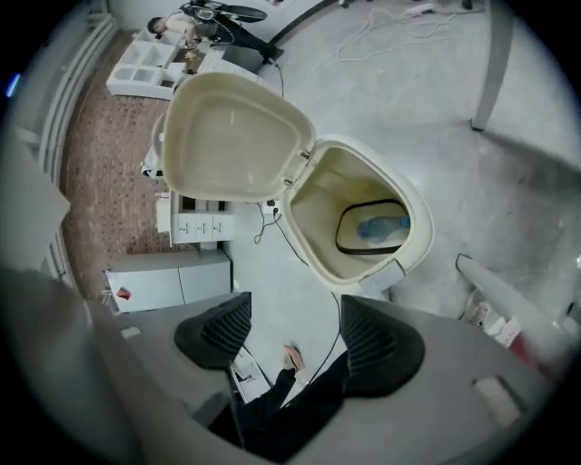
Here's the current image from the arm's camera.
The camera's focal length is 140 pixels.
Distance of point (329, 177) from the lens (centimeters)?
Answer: 31.5
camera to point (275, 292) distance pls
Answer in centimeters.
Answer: 104.8
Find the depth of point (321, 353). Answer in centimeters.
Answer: 69.9
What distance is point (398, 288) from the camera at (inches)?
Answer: 17.4
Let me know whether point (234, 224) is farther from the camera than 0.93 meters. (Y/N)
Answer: Y.
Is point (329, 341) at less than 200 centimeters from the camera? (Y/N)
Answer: Y.
